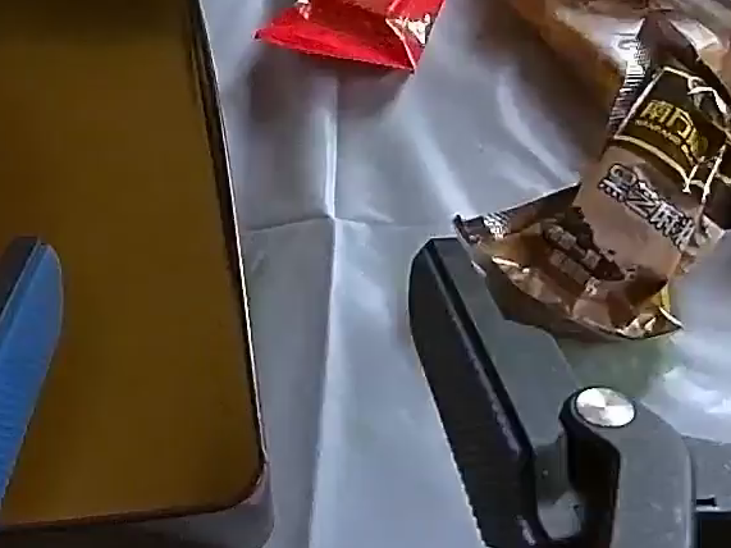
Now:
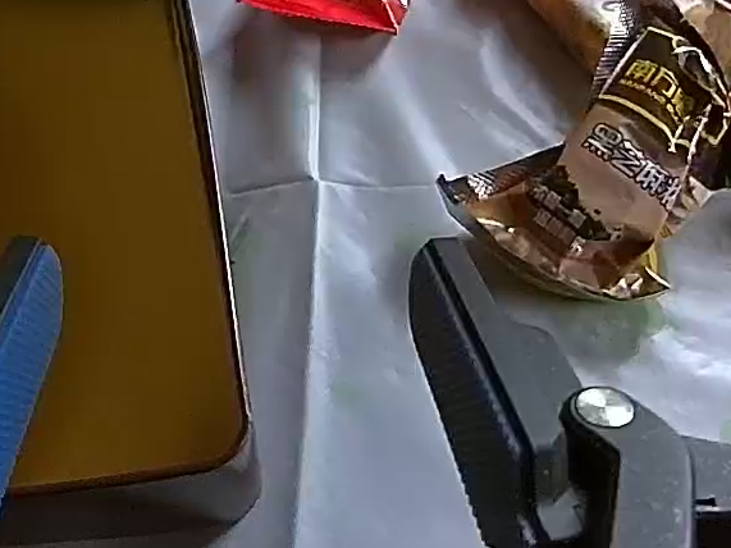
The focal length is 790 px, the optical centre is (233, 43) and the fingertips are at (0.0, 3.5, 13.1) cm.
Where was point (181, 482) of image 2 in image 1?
[194, 519]
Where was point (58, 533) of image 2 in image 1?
out of view
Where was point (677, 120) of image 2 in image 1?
[692, 161]
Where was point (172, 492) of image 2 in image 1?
[185, 528]
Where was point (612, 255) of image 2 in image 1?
[625, 295]
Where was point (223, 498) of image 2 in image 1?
[236, 533]
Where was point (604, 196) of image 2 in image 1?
[618, 236]
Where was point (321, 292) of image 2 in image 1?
[337, 331]
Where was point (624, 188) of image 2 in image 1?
[638, 228]
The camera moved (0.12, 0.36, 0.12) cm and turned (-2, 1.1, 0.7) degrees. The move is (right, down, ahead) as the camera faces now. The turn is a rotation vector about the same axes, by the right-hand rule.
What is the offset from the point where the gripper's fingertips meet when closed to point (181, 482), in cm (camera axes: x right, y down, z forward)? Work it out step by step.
Same point in image 1: (194, 519)
Lens distortion: too large to triangulate
Depth by eye ≈ 14.5 cm
Right of the camera ≈ -1.1 cm
Down from the camera ≈ 9.1 cm
Offset = (right, down, depth) − fingertips = (-1.1, 9.1, 14.5) − (0.0, 3.5, 13.1) = (-1.1, 5.6, 1.4) cm
Between the fingers? no
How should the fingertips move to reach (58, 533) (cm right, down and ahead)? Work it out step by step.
Same point in image 1: out of view, so can't triangulate
Depth by eye ≈ 16.8 cm
Right of the camera ≈ -4.4 cm
Down from the camera ≈ 12.3 cm
Offset = (right, down, depth) − fingertips = (-4.4, 12.3, 16.8) − (0.0, 3.5, 13.1) = (-4.4, 8.8, 3.7) cm
Between the fingers? no
